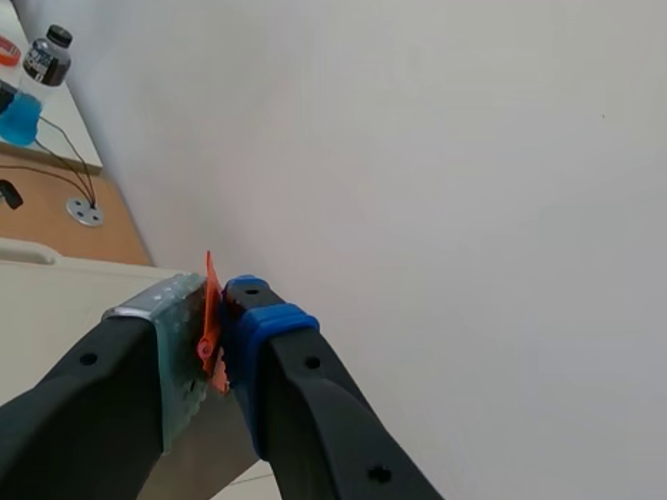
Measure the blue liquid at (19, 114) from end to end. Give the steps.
Real span ≈ 8.9 cm
Endpoints: (14, 143), (23, 94)
Span in pixels = √((23 − 14)² + (143 − 94)²) = 50 px
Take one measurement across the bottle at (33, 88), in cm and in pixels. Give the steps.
Real span ≈ 22.5 cm
Endpoints: (9, 142), (62, 29)
Span in pixels = √((62 − 9)² + (142 − 29)²) = 125 px
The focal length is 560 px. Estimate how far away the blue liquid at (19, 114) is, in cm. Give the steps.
Distance from the camera = focal length × real span ÷ span in pixels = 560 × 8.9 ÷ 50 = 99.7 cm
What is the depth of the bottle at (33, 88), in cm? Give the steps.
Distance from the camera = focal length × real span ÷ span in pixels = 560 × 22.5 ÷ 125 = 100.8 cm
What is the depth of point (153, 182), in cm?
105.6
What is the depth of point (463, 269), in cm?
63.9
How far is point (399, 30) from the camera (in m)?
0.715
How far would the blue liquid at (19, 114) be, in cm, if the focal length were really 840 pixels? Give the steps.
Distance from the camera = focal length × real span ÷ span in pixels = 840 × 8.9 ÷ 50 = 149.5 cm
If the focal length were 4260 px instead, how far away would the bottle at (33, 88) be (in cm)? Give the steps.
Distance from the camera = focal length × real span ÷ span in pixels = 4260 × 22.5 ÷ 125 = 766.8 cm
